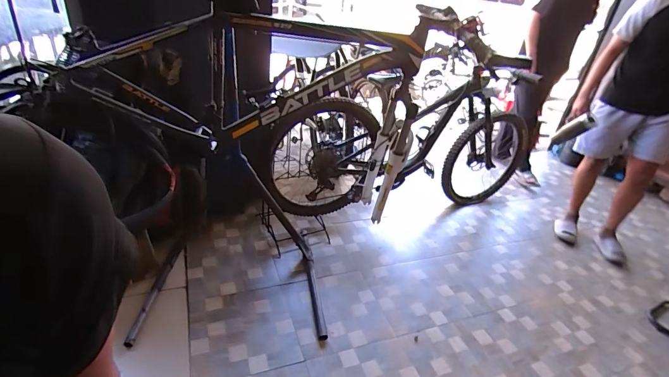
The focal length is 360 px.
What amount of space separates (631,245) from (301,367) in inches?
86.58

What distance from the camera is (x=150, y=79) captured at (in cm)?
149.3

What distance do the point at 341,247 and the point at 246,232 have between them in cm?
51.9

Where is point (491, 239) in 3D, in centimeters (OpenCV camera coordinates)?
(95.4, 31.0, 218.1)

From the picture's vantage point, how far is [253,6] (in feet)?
3.070

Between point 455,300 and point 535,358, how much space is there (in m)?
0.380

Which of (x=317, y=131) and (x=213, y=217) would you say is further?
(x=317, y=131)

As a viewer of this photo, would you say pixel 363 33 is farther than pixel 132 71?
No

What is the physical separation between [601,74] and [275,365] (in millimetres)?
2238

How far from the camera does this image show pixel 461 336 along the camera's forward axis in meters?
1.529

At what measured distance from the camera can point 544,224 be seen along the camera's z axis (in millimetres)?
2389

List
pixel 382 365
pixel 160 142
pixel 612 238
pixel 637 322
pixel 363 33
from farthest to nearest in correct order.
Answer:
pixel 612 238 → pixel 637 322 → pixel 160 142 → pixel 382 365 → pixel 363 33

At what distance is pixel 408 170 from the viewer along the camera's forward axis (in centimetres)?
203.3

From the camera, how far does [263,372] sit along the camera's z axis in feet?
4.226

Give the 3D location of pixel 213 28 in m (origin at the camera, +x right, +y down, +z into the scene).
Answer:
(-0.329, -0.435, 0.971)

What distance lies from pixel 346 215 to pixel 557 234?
1349 mm

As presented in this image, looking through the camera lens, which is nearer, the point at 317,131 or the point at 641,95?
the point at 641,95

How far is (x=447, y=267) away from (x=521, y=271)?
42.7 centimetres

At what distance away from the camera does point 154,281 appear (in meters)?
1.591

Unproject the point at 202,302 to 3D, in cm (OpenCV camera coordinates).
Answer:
(-55.8, 48.1, 150.8)

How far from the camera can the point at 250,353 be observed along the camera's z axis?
1.345 metres

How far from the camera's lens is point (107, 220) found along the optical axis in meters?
0.236

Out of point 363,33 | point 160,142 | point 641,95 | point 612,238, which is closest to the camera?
point 363,33
